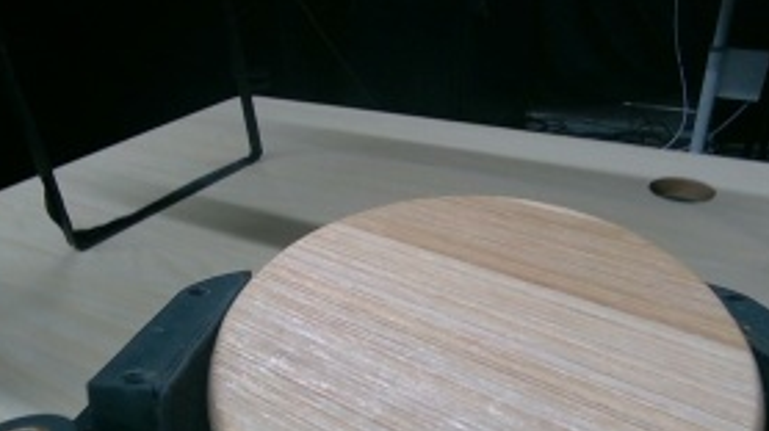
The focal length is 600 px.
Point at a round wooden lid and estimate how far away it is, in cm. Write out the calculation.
Location: (488, 401)
Edge pixels: (211, 397), (759, 397)
Size in pixels = 759 - 211 = 548 px
Real size ≈ 5.5 cm
Distance = focal length × real size / size in pixels = 600 × 5.5 / 548 = 6.0 cm
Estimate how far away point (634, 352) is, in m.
0.063
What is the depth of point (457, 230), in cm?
8.2
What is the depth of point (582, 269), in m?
0.074
